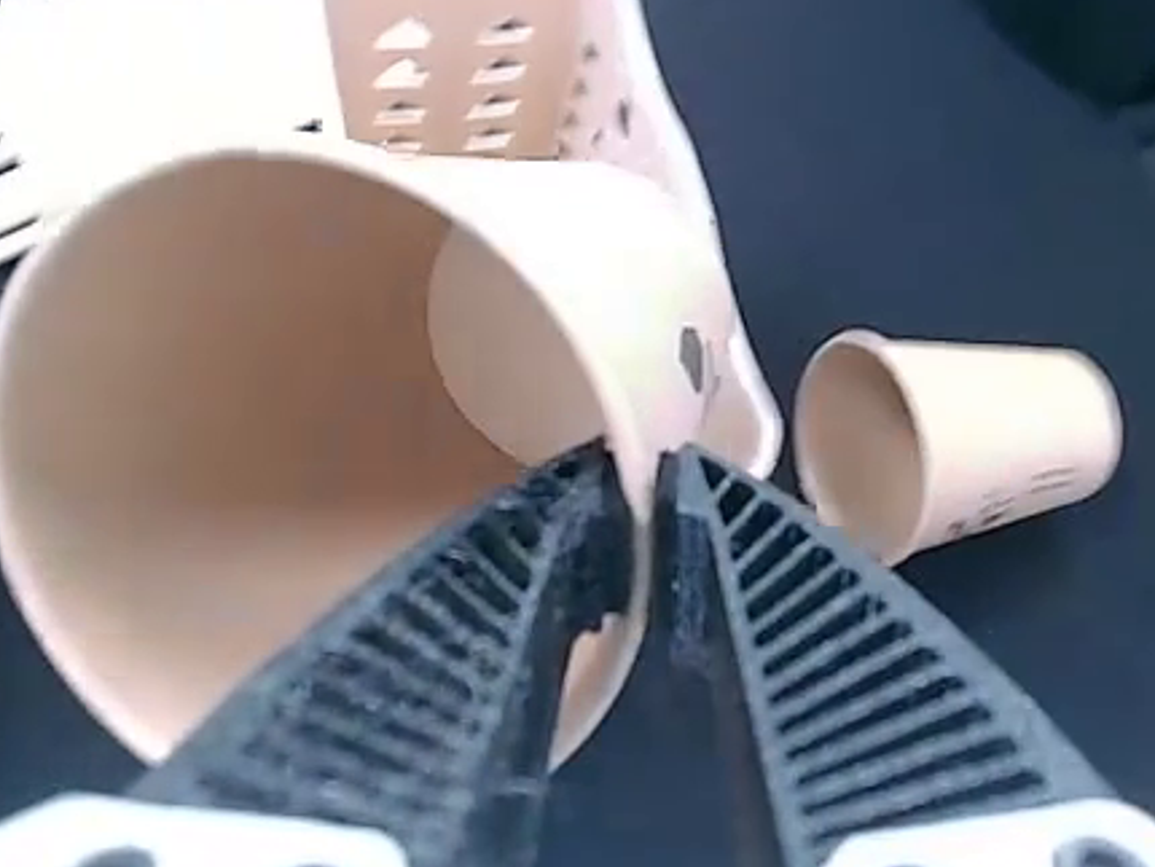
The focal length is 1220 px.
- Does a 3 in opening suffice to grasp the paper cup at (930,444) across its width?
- yes
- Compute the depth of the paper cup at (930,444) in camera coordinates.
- 0.349 m
